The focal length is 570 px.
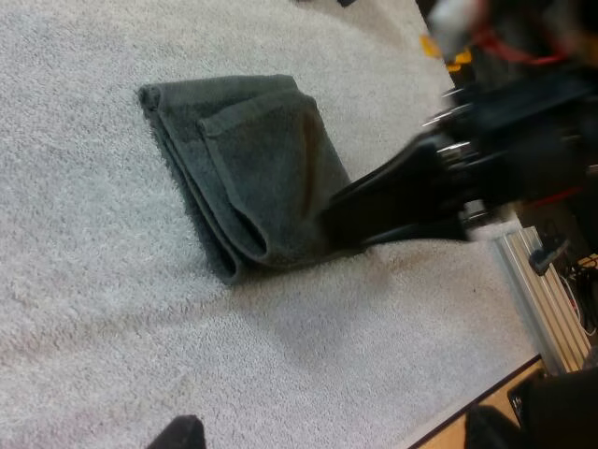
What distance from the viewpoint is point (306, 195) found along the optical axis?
15.36 inches

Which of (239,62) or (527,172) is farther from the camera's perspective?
(239,62)

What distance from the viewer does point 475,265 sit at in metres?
0.53

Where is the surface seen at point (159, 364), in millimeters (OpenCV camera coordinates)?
(-79, 67, 298)

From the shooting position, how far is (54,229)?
0.29 m

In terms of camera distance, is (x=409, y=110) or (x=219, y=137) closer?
(x=219, y=137)

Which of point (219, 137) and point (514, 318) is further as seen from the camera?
point (514, 318)

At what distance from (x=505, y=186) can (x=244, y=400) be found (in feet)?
0.60

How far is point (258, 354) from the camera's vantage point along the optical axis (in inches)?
13.36

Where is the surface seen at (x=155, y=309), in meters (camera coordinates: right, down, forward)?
(-0.084, 0.040, 0.307)

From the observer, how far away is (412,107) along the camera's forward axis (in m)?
0.56

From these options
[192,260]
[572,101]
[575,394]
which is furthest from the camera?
[575,394]

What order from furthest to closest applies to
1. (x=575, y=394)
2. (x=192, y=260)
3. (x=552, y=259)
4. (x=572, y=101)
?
(x=552, y=259), (x=575, y=394), (x=192, y=260), (x=572, y=101)

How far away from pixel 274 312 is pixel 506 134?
17.7cm

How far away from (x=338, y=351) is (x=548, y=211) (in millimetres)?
987

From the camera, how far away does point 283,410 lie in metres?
0.34

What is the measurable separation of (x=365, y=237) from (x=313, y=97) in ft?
0.62

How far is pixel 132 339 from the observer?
0.29 m

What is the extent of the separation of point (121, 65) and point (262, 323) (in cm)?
17.9

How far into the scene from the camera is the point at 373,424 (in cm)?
37.8

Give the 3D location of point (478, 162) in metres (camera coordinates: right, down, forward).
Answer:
(0.076, -0.033, 0.259)

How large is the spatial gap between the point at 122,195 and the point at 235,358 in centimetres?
11.2

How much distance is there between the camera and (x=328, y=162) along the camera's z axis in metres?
0.42
